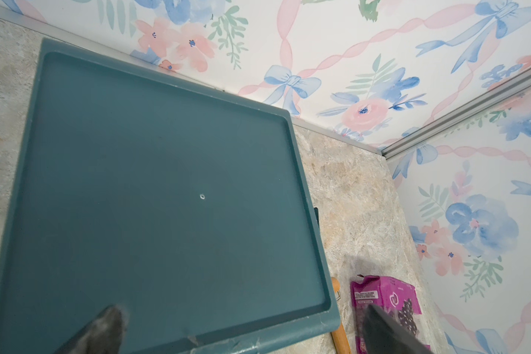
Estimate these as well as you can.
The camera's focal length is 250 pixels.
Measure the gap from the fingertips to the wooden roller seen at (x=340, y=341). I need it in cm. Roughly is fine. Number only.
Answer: 44
